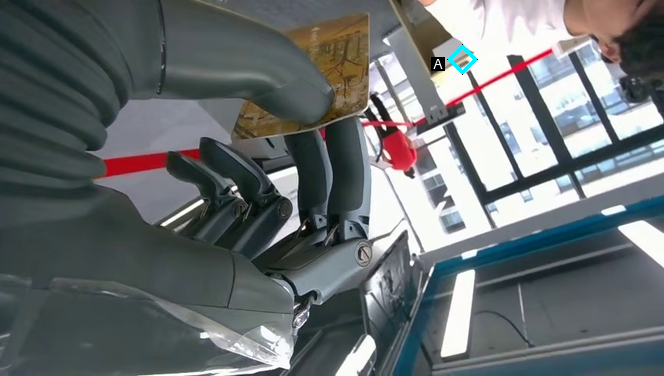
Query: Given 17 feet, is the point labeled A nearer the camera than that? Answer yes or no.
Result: yes
